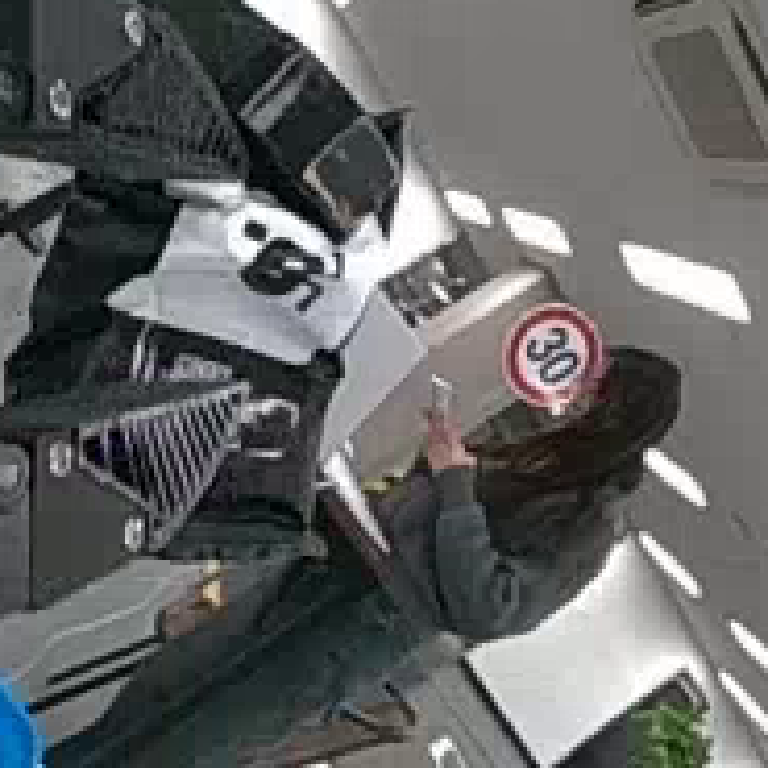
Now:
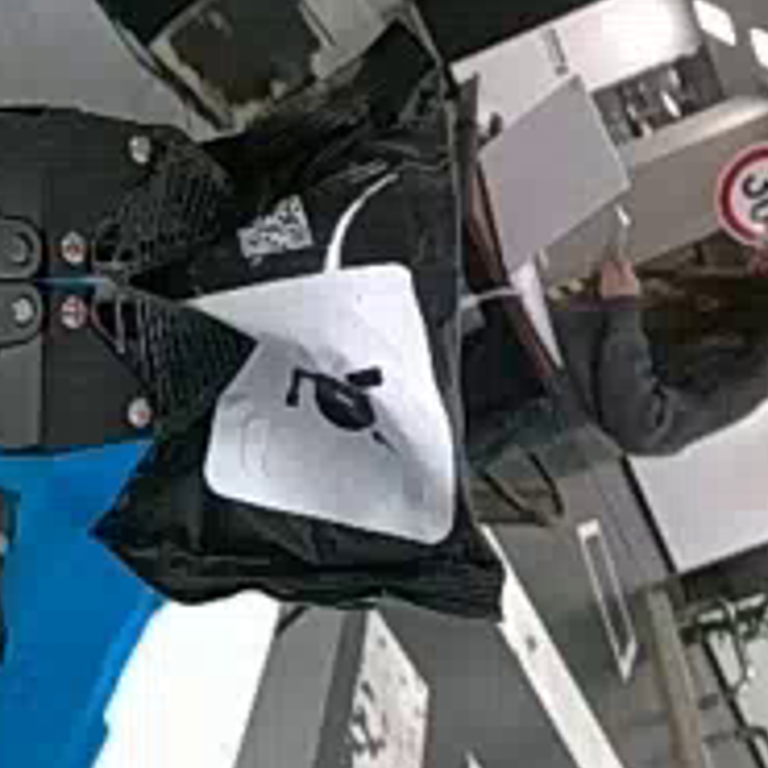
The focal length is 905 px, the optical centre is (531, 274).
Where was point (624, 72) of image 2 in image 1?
[392, 269]
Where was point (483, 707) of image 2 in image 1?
out of view
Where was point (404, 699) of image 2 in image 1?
out of view
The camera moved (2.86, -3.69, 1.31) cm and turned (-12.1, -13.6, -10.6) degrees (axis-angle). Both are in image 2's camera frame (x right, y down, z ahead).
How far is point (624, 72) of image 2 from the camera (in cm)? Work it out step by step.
Same point in image 1: (392, 269)
Lens distortion: small
Without the rotation = (392, 269) rotated by (12.1, 13.6, 10.6) degrees = (628, 70)
Parallax in x = 628 - 624 = 4 px, too small to triangulate
Depth: about 782.3 cm
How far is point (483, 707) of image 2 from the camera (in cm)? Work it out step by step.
Same point in image 1: out of view, so can't triangulate
Depth: about 342.8 cm
